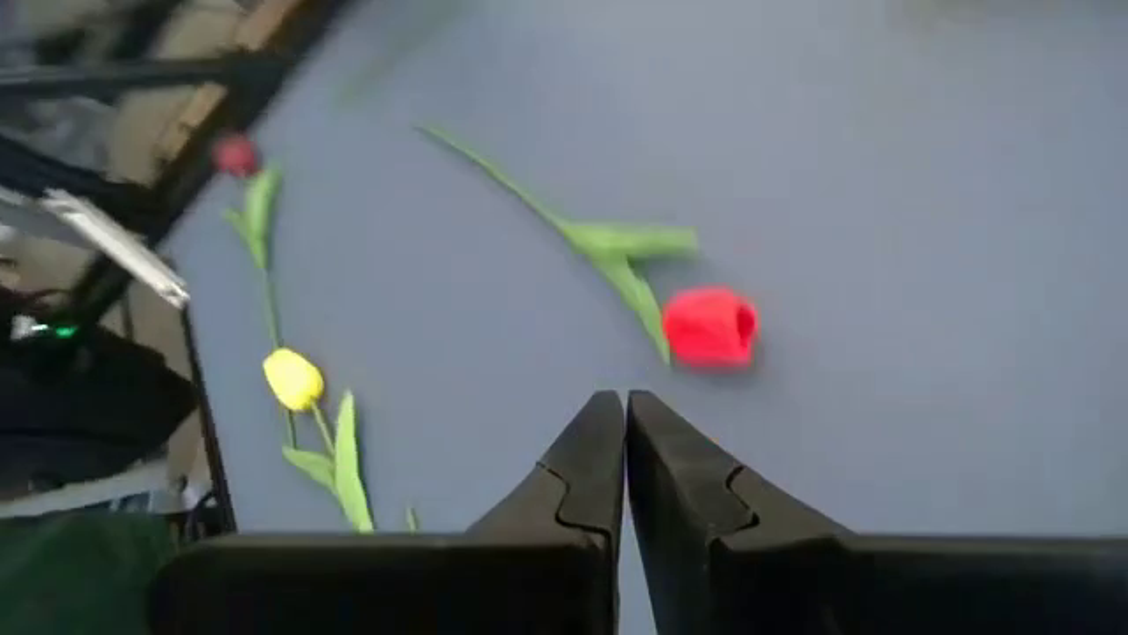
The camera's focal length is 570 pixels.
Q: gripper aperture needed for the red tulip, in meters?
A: about 0.043 m
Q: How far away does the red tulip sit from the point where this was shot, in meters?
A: about 0.259 m
